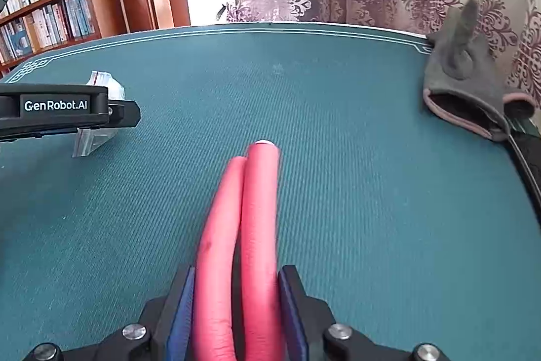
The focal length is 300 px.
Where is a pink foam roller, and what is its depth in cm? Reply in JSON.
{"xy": [245, 199], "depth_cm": 12.8}
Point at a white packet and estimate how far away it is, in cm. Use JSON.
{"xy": [89, 139], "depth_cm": 20.8}
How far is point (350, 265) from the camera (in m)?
0.14
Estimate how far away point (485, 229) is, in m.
0.14
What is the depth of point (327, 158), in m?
0.19
